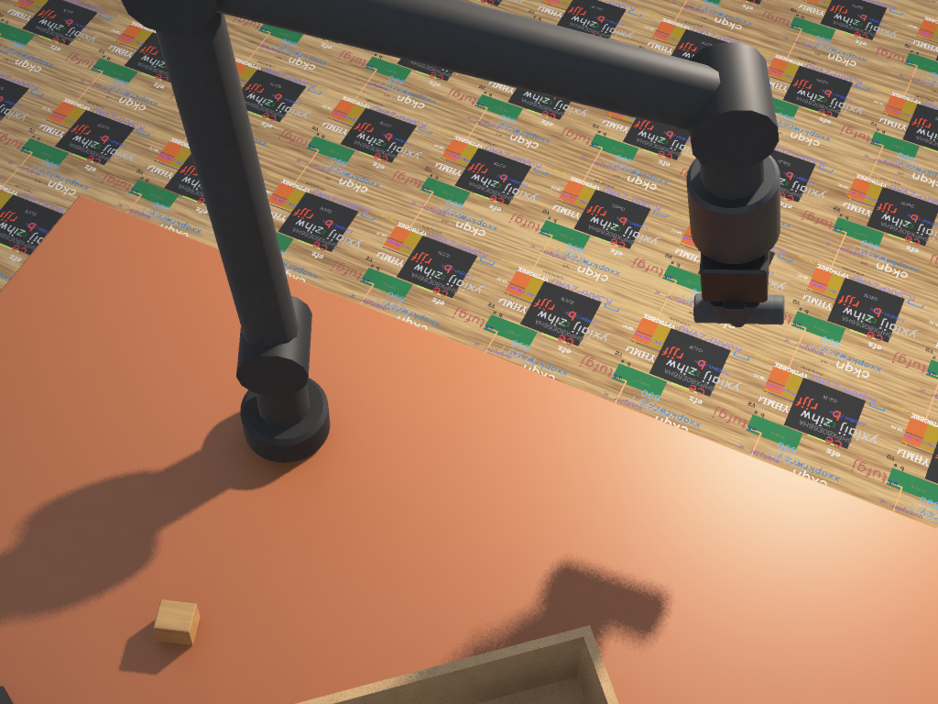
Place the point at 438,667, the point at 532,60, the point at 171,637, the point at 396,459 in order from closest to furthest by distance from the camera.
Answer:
the point at 532,60
the point at 438,667
the point at 171,637
the point at 396,459

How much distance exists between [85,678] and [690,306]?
4.412 ft

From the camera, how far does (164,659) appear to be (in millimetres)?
1206

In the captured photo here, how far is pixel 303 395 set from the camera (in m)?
1.274

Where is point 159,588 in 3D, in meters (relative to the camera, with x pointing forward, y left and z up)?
(1.241, 0.250, -0.191)

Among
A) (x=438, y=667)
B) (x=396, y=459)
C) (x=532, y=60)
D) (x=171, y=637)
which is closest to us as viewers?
(x=532, y=60)

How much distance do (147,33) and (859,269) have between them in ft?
4.176

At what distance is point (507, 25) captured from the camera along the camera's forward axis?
950 millimetres

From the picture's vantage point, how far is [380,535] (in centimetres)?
127.3

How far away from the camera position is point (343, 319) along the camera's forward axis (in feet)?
4.601

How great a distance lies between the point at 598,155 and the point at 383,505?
1.337m

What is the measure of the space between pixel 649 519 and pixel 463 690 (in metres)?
0.232

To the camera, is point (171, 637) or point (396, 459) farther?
point (396, 459)

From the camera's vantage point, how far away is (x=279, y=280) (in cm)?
115.0

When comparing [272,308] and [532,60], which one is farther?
[272,308]

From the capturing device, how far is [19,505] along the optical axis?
1284 mm

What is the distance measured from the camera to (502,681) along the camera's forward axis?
1.164 metres

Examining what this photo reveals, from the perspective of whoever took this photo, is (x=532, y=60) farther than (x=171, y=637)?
No

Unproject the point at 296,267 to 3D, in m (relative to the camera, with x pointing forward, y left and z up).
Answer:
(2.369, 0.266, 0.131)

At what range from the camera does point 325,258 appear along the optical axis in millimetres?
2381

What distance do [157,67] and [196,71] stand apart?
1.727 metres

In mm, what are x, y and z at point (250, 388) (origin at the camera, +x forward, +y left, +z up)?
(1227, 175, -29)

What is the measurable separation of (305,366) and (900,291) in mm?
1399
